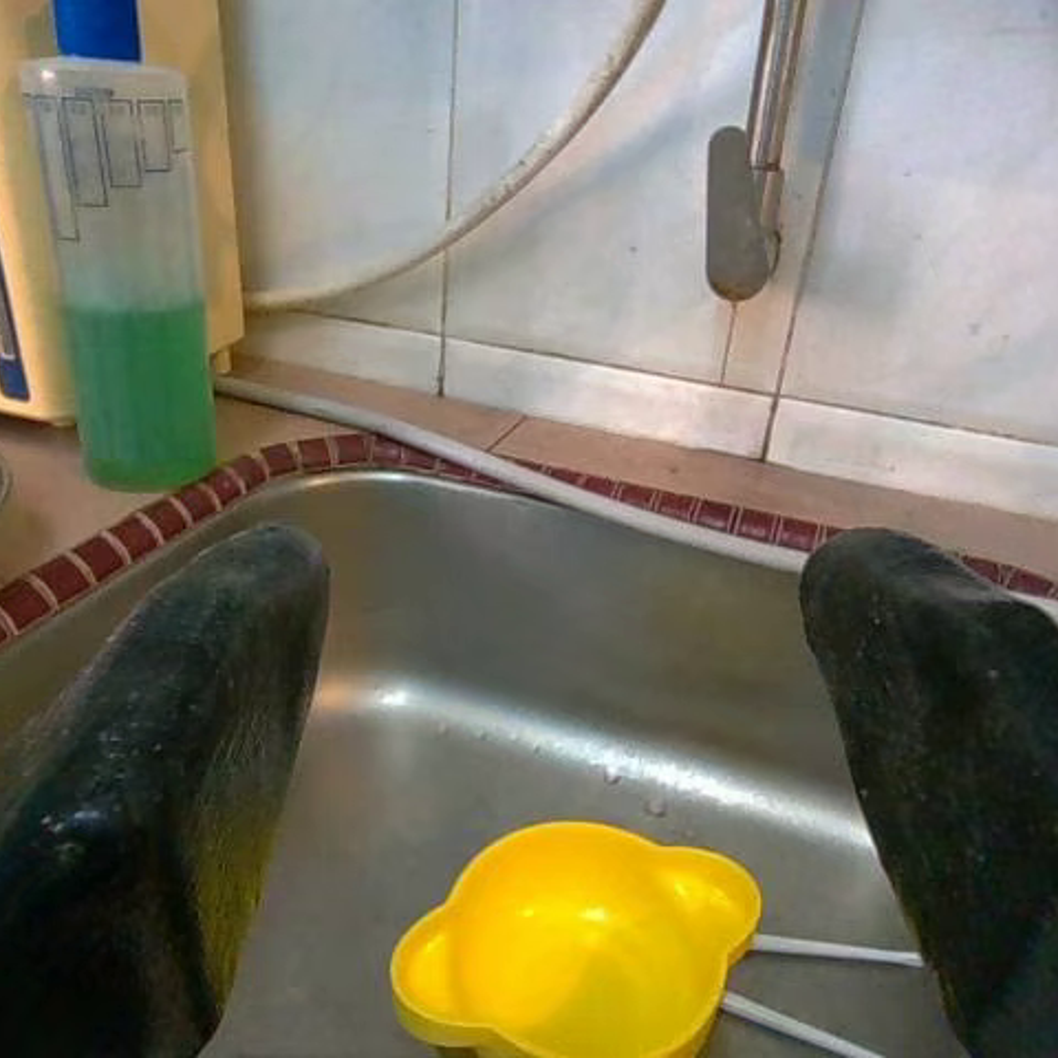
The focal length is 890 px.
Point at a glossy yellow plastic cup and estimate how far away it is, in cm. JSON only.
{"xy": [578, 935], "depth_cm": 37.0}
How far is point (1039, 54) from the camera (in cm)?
36.4
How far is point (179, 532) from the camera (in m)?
0.387
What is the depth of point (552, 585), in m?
0.442
